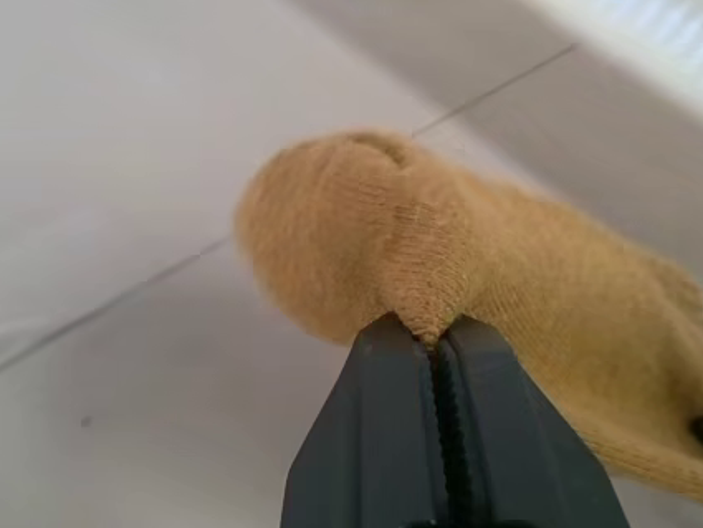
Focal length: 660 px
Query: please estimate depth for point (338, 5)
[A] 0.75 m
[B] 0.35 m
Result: B
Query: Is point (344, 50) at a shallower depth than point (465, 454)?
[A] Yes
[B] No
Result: B
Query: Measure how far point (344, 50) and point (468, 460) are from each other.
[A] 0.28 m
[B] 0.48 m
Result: A
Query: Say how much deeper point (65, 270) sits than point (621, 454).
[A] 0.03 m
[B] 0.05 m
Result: B
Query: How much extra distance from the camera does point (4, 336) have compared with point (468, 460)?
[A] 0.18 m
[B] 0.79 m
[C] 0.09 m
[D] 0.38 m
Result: C
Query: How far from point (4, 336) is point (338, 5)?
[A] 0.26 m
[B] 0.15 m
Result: A
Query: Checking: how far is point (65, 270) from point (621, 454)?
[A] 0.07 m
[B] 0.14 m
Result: B
